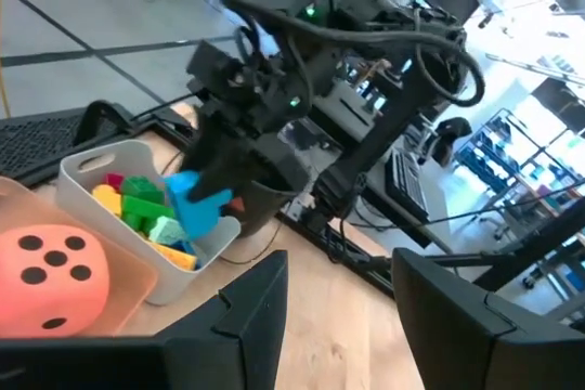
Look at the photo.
> need to line up on the dice at (44,276), how much each way
(in cm)
left: 22.0 centimeters, then down: 9.8 centimeters
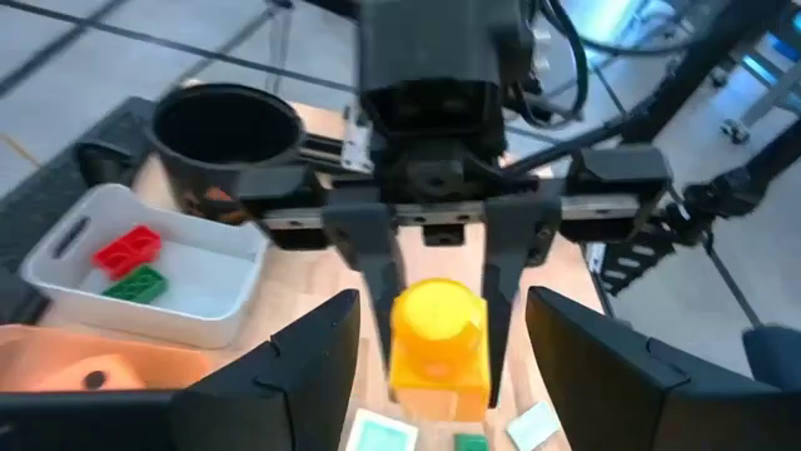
> need to line up on the orange bin at (34,358), how much each way
(in cm)
left: 34.9 centimeters, then down: 18.1 centimeters
